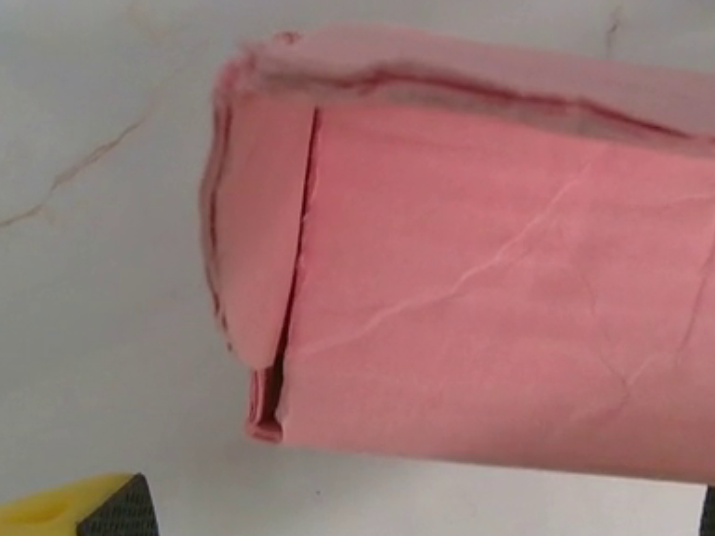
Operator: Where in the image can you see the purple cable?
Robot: Purple cable not found.
